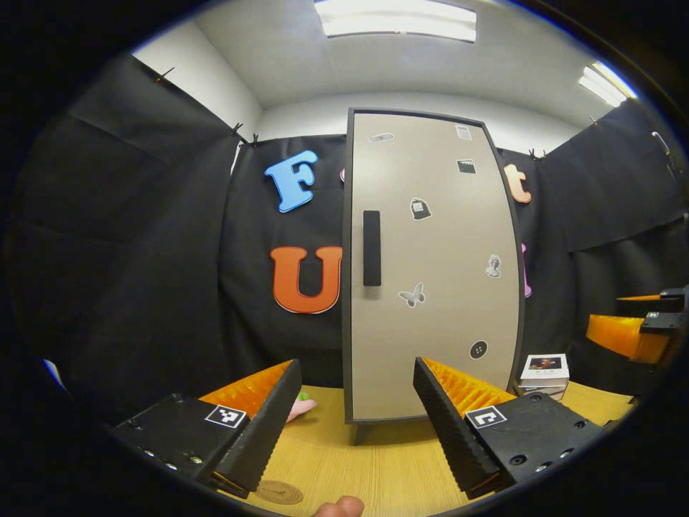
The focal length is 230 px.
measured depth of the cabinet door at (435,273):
415 mm.
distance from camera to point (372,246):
423 mm.
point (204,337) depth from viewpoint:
756 mm.
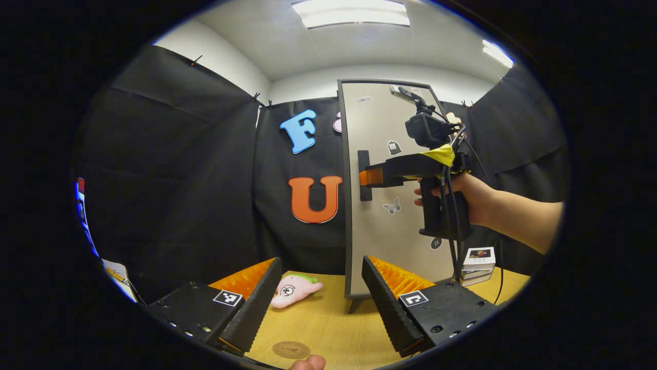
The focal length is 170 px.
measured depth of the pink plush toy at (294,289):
487 mm.
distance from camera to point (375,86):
492 mm.
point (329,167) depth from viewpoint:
940 mm.
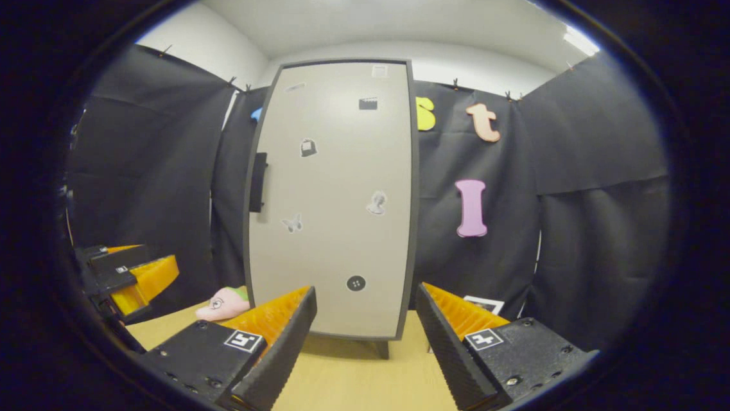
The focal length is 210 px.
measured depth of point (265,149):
432 mm.
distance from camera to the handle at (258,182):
395 mm.
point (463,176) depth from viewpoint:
956 mm.
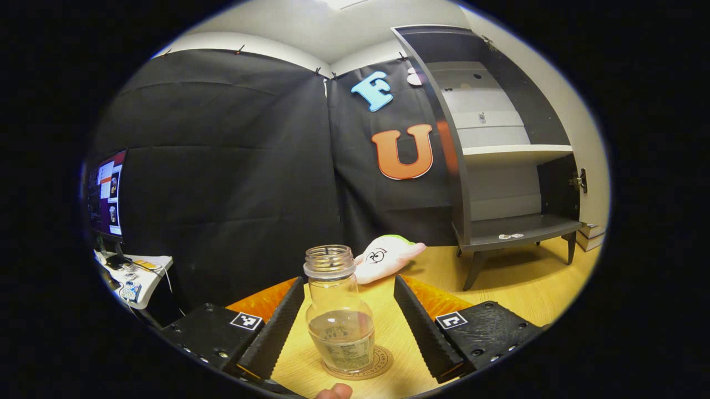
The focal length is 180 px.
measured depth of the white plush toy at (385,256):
452 mm.
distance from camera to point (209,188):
569 mm.
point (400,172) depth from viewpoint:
808 mm.
